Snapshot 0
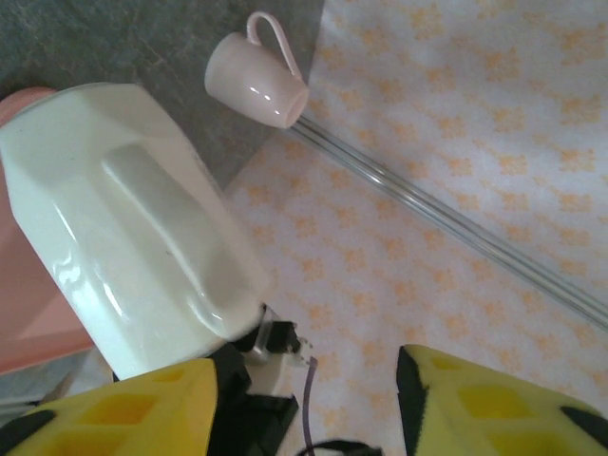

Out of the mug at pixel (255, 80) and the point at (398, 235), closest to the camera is the mug at pixel (255, 80).
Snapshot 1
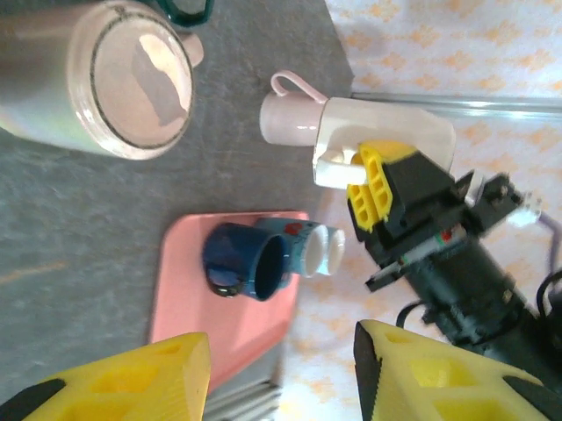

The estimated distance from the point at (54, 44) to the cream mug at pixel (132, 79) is 3.7 centimeters.
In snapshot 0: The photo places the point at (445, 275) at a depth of 79.1 centimeters.
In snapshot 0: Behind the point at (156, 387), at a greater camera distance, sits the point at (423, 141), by 64.3 centimeters.
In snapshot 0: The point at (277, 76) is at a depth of 40.5 centimeters.
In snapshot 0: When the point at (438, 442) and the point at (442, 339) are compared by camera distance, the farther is the point at (442, 339).
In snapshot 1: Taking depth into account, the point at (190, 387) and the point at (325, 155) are 23.8 centimeters apart.
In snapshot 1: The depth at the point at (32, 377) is 28.7 centimeters.
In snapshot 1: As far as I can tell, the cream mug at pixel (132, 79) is 18.5 centimeters from the camera.
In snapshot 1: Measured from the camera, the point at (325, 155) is 29.0 centimeters away.
